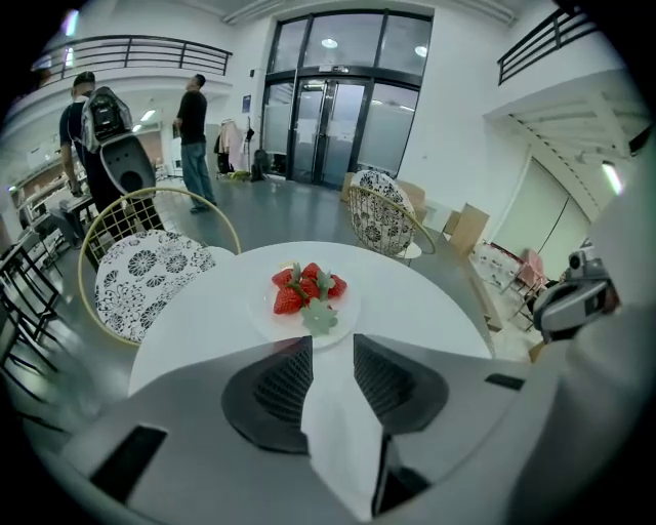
viewer distance to the plate at (268, 315) (m) = 0.17
viewer distance to the strawberries at (305, 289) (m) = 0.18
viewer distance to the point at (397, 235) (m) = 0.62
viewer distance to the point at (226, 239) (m) = 1.55
viewer distance to the point at (452, 232) (m) = 2.66
